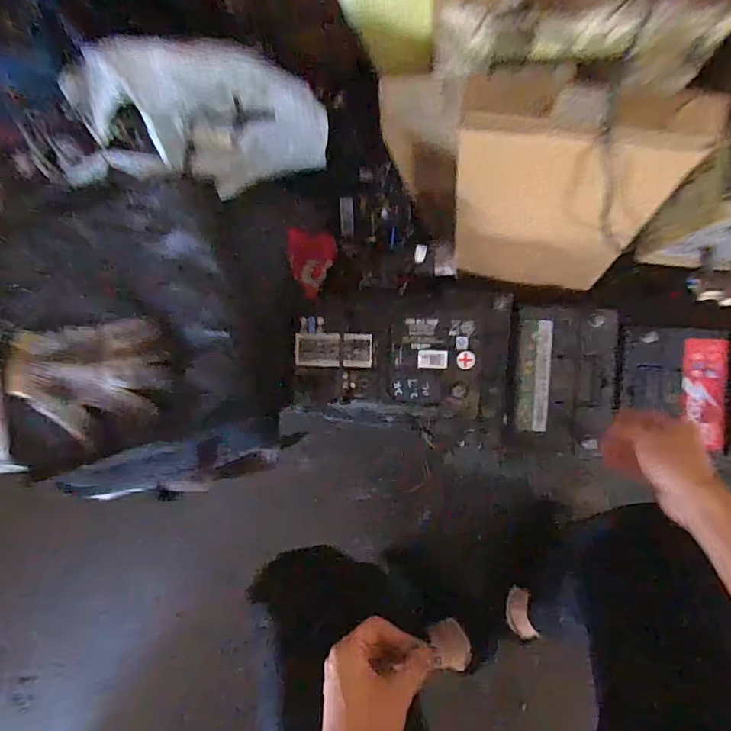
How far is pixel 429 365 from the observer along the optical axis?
68.0cm

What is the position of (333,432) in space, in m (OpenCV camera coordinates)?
(-0.070, 0.148, 1.076)

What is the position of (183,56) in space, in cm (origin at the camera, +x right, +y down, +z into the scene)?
(-20.2, -34.3, 53.8)

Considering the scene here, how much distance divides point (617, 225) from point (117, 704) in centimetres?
173.9

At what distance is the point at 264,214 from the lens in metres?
0.69

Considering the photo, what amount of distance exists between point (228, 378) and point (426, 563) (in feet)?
2.20

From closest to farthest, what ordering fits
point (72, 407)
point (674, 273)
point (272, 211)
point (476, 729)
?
point (72, 407), point (272, 211), point (674, 273), point (476, 729)

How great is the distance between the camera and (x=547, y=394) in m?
0.84

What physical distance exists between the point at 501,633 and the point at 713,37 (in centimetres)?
97.5

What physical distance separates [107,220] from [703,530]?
71.9 cm

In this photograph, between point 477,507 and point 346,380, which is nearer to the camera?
point 346,380

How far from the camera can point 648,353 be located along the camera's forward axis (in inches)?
32.21

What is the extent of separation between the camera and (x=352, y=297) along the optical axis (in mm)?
855

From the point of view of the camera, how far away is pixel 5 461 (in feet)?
2.04

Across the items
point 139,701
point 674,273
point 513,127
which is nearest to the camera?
point 513,127

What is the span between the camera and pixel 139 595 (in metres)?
1.50

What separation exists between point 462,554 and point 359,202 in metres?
0.73

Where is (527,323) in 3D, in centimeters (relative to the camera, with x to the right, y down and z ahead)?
(28.1, -7.3, 84.0)

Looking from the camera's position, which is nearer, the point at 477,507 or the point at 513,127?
the point at 513,127

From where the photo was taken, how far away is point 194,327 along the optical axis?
0.58 meters

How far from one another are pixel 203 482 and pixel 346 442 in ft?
1.69

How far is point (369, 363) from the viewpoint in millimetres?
690

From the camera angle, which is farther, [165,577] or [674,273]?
[165,577]
